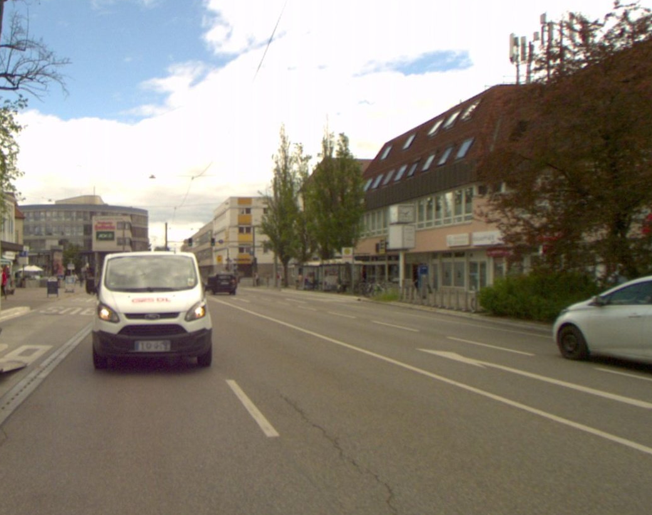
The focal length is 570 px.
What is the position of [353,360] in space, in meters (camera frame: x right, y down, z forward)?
(0.35, 1.91, 11.17)

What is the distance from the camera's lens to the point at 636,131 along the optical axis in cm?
1792

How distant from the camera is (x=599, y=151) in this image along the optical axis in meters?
18.4

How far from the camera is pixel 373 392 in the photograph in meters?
8.26

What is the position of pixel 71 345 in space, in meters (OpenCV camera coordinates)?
(-5.91, 2.06, 12.22)

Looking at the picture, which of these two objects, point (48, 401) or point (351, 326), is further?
point (351, 326)

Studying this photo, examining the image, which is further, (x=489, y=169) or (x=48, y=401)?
(x=489, y=169)

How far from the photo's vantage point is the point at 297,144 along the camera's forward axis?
57.3m

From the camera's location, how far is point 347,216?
4502cm

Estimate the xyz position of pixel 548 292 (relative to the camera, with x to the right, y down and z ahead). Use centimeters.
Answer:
(665, 120, 2175)

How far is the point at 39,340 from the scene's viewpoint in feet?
41.3

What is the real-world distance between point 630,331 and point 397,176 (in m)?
41.5

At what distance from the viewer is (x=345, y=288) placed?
48167 mm

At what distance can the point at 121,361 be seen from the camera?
26.3ft

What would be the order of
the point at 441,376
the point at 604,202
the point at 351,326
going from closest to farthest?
1. the point at 441,376
2. the point at 351,326
3. the point at 604,202

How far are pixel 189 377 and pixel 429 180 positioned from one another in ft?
122

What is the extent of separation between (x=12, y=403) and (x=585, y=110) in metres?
14.6

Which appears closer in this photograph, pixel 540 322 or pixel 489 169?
pixel 489 169

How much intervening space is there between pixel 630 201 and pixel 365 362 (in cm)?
937

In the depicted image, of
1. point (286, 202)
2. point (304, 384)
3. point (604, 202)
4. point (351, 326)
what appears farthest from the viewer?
point (286, 202)

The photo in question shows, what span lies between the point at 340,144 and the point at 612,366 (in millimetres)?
37613

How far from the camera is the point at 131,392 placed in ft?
24.7

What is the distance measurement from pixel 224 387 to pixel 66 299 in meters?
25.8
